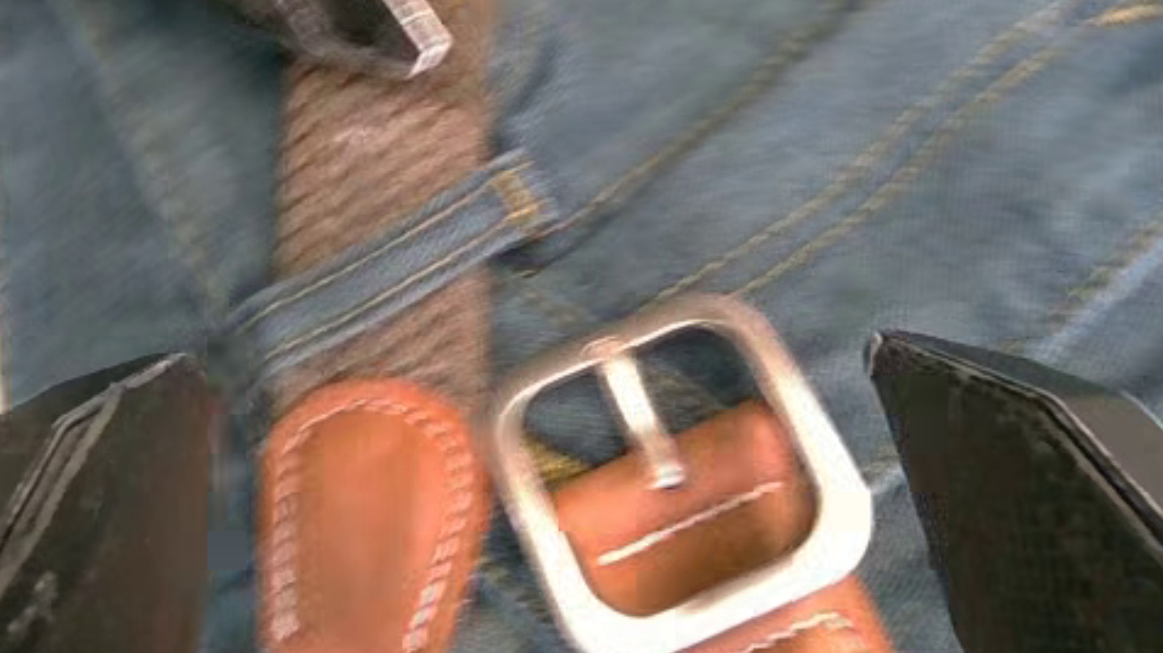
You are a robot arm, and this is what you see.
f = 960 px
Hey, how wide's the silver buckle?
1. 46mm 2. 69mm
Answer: 1
